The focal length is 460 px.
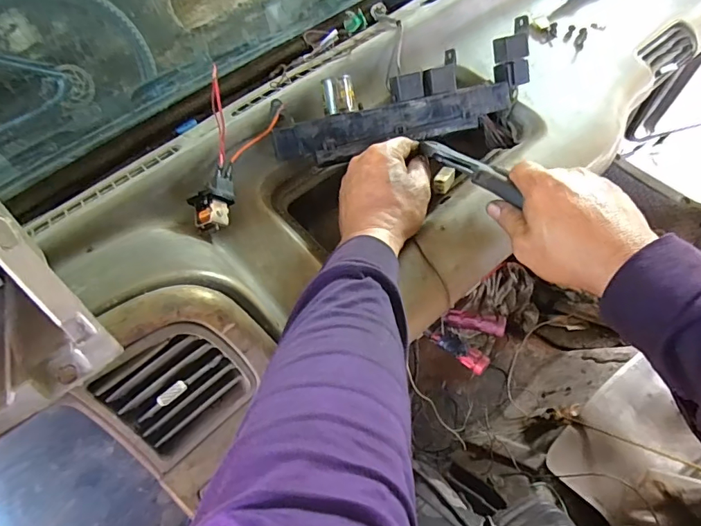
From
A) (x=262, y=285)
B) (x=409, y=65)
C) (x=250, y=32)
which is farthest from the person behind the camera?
(x=250, y=32)

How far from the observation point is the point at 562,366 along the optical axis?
870mm

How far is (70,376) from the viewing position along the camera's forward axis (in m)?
0.256

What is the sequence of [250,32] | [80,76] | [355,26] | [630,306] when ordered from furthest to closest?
[250,32] > [80,76] > [355,26] > [630,306]

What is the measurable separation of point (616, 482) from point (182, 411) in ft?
1.886

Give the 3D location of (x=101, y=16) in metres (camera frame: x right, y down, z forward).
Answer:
(-0.838, -0.831, 1.531)

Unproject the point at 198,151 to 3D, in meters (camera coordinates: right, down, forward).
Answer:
(-0.153, -0.112, 0.459)

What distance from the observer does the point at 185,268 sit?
13.34 inches

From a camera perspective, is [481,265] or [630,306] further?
[481,265]

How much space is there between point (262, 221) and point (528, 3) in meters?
0.459

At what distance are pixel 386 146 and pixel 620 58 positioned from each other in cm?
33.1

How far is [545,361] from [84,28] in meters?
1.758

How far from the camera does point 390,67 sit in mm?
522

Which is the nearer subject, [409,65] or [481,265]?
[481,265]

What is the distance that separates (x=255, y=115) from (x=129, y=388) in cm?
29.6

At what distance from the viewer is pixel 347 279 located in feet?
1.088

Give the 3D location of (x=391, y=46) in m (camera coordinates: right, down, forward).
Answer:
(0.047, -0.247, 0.521)

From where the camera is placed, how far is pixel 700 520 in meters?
0.542

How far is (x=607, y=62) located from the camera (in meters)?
0.531

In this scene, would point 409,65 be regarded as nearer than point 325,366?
No

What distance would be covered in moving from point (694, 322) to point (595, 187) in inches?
4.83

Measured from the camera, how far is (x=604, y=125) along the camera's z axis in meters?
0.498

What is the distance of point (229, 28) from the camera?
6.200 ft
